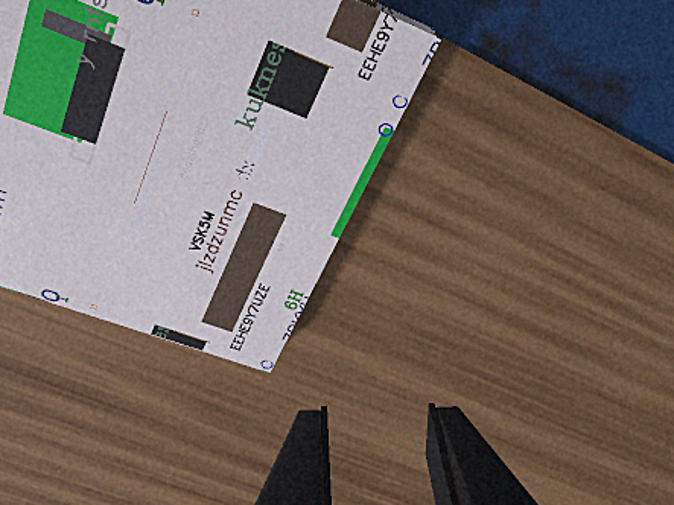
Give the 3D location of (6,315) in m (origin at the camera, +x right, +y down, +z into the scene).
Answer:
(-0.107, 0.020, 0.242)

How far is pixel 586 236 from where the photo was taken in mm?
240

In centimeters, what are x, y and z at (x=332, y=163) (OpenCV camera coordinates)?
(-0.1, -2.5, 21.2)

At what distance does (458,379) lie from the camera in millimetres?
265

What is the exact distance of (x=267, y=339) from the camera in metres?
0.240

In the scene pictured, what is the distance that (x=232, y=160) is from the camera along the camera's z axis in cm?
21.0

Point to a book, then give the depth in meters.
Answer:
(101,108), 0.200 meters

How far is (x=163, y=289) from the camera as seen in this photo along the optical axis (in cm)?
22.9

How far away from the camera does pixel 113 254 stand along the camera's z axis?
0.728ft

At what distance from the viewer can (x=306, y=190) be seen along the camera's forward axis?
215 millimetres

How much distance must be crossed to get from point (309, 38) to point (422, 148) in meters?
0.048

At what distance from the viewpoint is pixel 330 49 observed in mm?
196

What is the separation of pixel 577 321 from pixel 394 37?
0.118 metres

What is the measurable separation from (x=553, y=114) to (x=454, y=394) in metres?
0.104
